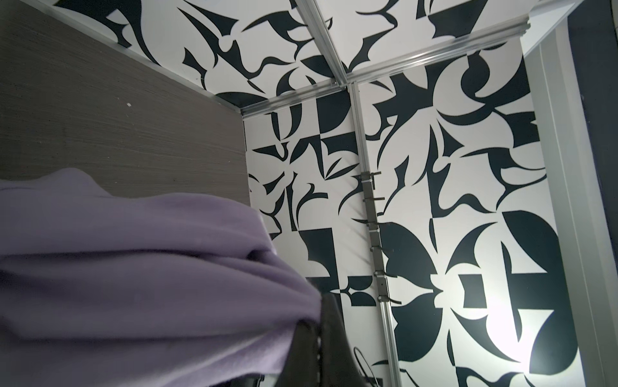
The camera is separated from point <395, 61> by 27.4 in.
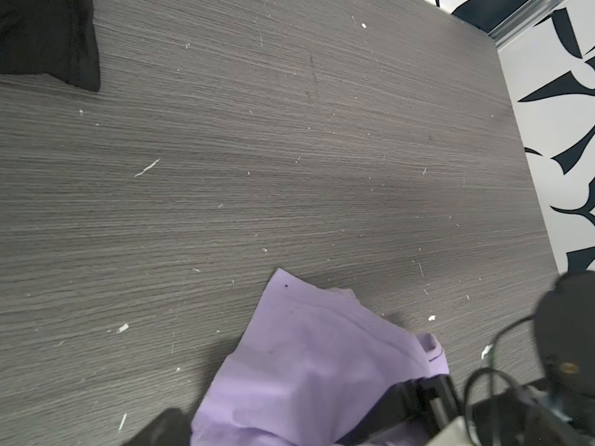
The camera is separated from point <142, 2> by 13.4 in.
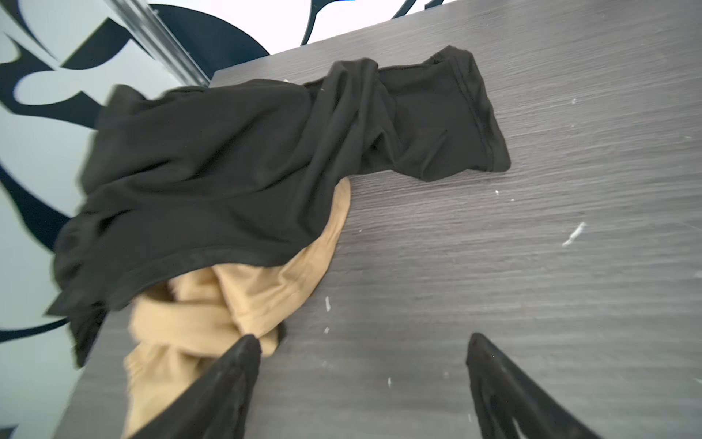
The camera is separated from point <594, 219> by 6.9 in.
